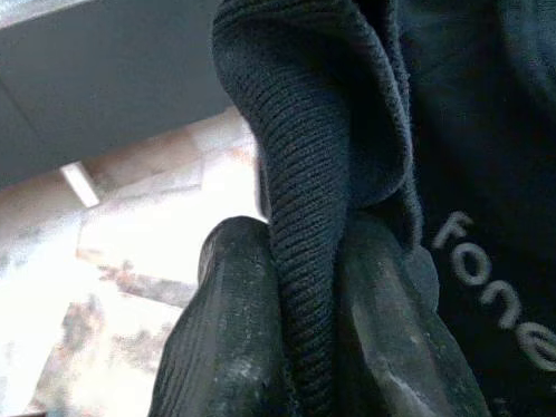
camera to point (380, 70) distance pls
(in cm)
7.0
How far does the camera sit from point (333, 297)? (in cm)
7.1
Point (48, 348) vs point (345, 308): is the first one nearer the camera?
no
